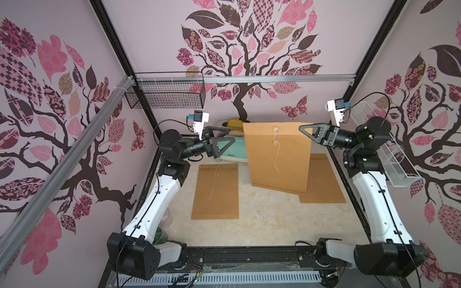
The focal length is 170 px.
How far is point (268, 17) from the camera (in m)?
0.75
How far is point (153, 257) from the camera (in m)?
0.43
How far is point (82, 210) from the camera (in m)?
0.64
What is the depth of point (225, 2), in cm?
70.6
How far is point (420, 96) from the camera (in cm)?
63.7
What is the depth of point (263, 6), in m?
0.72
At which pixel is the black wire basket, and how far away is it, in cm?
(186, 89), 95.1 cm
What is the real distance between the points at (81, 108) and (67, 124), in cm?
8.2
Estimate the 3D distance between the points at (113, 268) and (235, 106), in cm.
94.5
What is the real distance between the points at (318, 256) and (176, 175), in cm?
63.7
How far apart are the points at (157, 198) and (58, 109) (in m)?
0.44
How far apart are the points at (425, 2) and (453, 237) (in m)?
0.80
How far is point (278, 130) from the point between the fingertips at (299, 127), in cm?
6.8
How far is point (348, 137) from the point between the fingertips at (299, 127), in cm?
14.4
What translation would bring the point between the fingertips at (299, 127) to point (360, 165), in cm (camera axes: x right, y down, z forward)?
14.0, 11.8, -8.6
